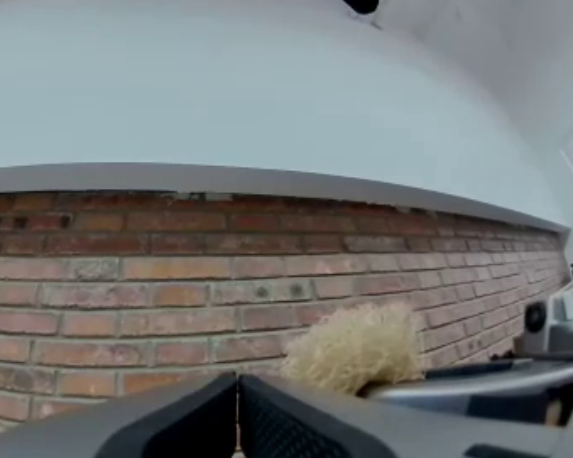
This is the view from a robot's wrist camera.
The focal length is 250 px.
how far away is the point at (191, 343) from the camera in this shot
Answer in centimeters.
44.4
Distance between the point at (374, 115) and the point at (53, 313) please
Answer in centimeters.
103.0
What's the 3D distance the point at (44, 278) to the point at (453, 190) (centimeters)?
115.9
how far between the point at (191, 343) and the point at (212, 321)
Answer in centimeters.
6.1
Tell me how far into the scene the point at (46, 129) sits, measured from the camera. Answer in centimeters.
38.1
